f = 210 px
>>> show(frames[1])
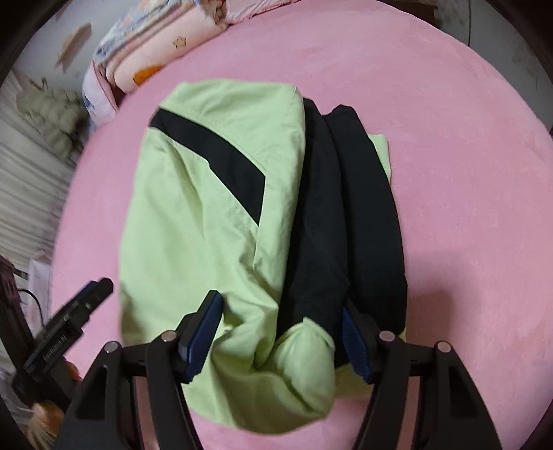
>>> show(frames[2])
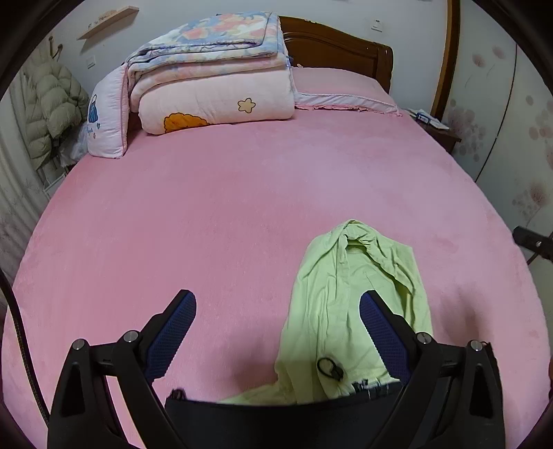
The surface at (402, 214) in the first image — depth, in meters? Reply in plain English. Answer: Maybe 0.166 meters.
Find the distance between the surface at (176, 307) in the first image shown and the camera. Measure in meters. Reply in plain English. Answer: Approximately 0.157 meters.
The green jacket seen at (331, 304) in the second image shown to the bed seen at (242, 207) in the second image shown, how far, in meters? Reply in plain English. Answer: It's about 0.262 meters.
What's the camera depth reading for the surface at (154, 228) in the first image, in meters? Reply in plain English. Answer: Roughly 0.181 meters.
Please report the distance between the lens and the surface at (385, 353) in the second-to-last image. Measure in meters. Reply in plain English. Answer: The depth is 0.066 meters.
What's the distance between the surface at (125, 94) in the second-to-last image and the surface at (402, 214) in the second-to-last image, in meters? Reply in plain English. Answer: It's about 1.478 meters.
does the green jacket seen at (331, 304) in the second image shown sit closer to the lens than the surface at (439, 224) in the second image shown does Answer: yes
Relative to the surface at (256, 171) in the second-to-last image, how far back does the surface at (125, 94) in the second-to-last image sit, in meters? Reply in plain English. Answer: That's about 0.650 meters.
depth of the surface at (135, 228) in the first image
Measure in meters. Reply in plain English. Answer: That's 0.188 meters.
